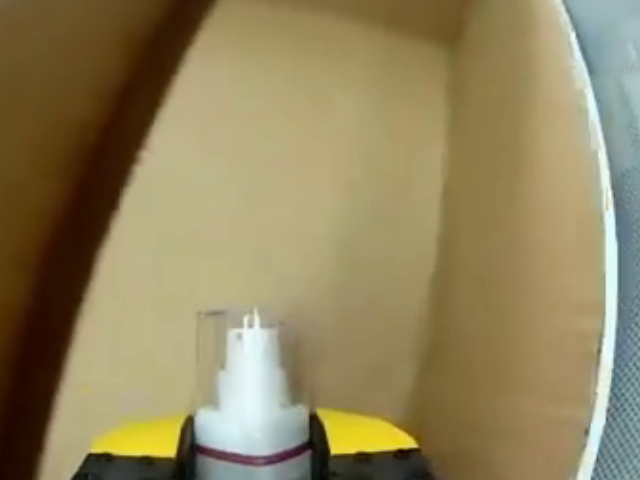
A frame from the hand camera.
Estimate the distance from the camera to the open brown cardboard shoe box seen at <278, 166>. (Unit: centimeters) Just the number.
15.6

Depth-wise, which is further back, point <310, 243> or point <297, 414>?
point <310, 243>

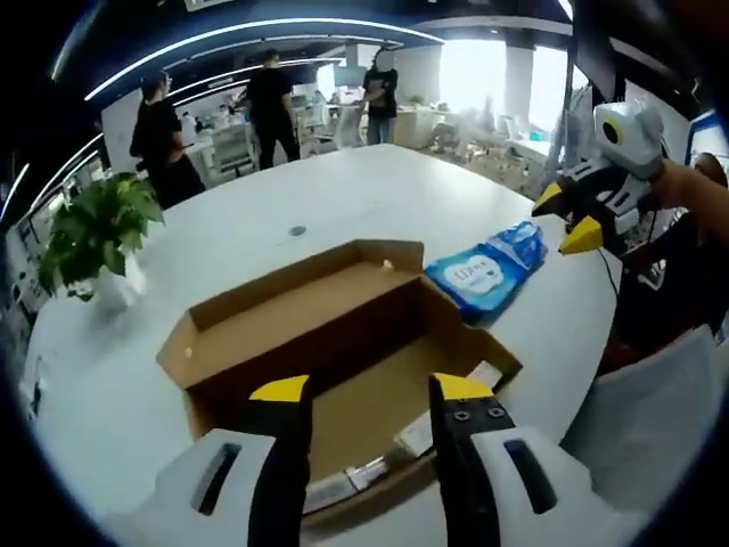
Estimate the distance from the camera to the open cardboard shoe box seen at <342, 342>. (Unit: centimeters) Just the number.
24.8

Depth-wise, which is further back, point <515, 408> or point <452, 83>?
point <452, 83>

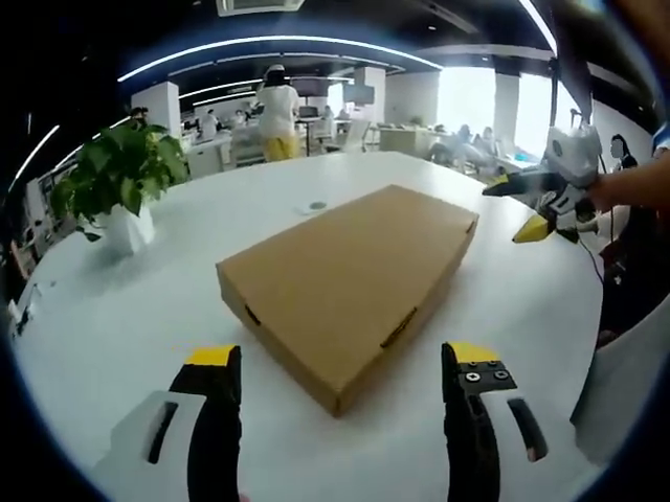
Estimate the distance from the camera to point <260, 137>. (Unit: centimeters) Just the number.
246.0

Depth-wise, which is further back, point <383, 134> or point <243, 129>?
point <383, 134>

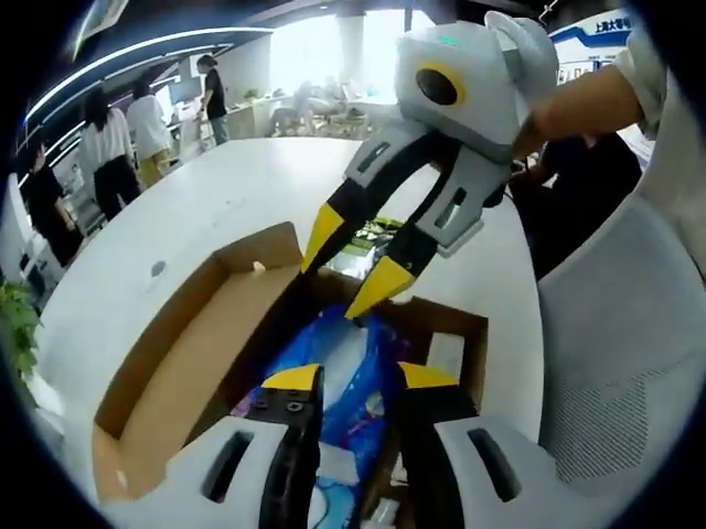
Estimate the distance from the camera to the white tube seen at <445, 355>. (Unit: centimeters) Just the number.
15.5

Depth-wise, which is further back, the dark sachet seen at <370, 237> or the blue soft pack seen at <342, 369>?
dark sachet

